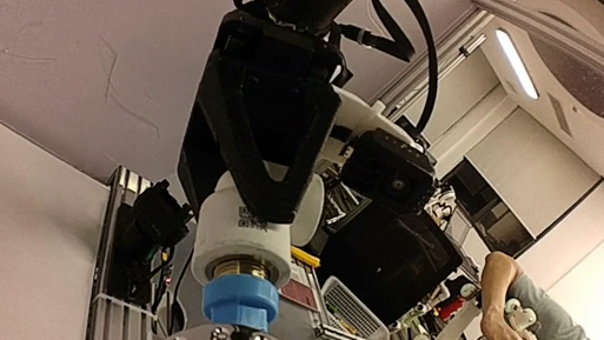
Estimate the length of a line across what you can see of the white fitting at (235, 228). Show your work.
Real size ≈ 3.5 cm
Edge pixels: (197, 227), (290, 231)
Size in the image = √((290 − 197)² + (231 − 227)²) = 93 px
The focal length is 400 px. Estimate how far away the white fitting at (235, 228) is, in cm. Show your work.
Depth = focal length × real size / size in the image = 400 × 3.5 / 93 = 15.1 cm
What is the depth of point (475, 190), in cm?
507.9
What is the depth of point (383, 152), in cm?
21.5
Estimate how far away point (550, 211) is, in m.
4.17
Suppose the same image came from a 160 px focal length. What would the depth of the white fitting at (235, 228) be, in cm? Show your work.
Depth = focal length × real size / size in the image = 160 × 3.5 / 93 = 6.0 cm
